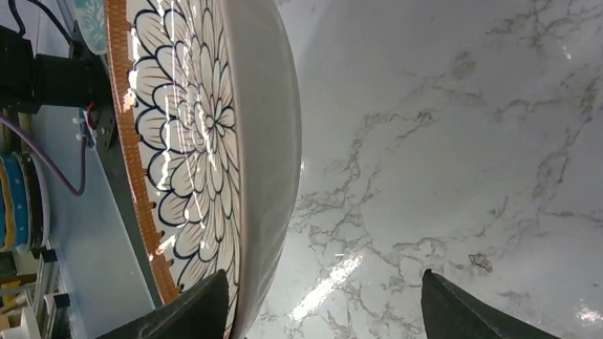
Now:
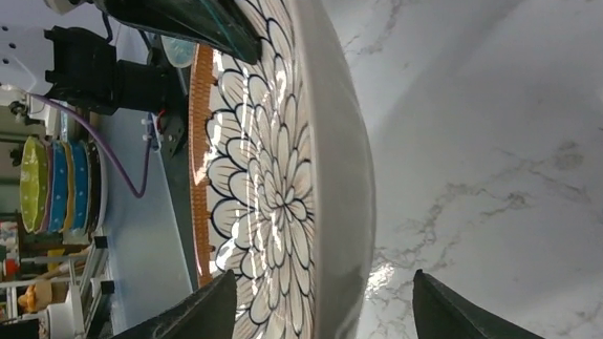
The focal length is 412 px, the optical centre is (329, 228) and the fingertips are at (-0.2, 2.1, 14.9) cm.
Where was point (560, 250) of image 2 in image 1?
[467, 155]
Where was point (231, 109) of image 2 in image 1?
[151, 55]
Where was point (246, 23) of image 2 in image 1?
out of view
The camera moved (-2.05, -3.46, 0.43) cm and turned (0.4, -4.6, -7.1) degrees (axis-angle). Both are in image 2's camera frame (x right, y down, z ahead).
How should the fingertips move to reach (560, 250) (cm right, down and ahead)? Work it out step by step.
In image 1: (467, 155)
Lens distortion: small
With the camera's turn undone = (467, 155) rotated by (-0.4, 4.6, 7.1) degrees = (513, 176)
Parallax in y = 176 - 250 = -74 px
Pixels from centre = 176 - 228 = -52 px
Depth = (focal length · move down - pixels from centre · move ahead) / parallax = (412 · (-3.46) - (-52) · 0.43) / (-74) = (-1425.52 - (-22.36)) / (-74) = -1403.16 / (-74) = 19.0 cm
Right of the camera = (x - centre x) · depth / focal length = (560 - 329) · 19.0 / 412 = 10.7 cm
Down from the camera = (y - centre y) · depth / focal length = (250 - 228) · 19.0 / 412 = 1.0 cm
From the fingertips = (right, down, depth) - fingertips = (10.7, 1.0, 19.0) - (-0.2, 2.1, 14.9) = (10.9, -1.1, 4.1) cm
Would the fingertips close on that exact spot? no
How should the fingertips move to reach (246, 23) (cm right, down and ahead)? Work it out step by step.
In image 1: out of view, so can't triangulate
Depth ≈ 18.1 cm
Right of the camera = (x - centre x) · depth / focal length = (246 - 329) · 18.1 / 412 = -3.6 cm
Down from the camera = (y - centre y) · depth / focal length = (23 - 228) · 18.1 / 412 = -9.0 cm
From the fingertips = (right, down, depth) - fingertips = (-3.6, -9.0, 18.1) - (-0.2, 2.1, 14.9) = (-3.4, -11.1, 3.2) cm
Would the fingertips close on that exact spot? no
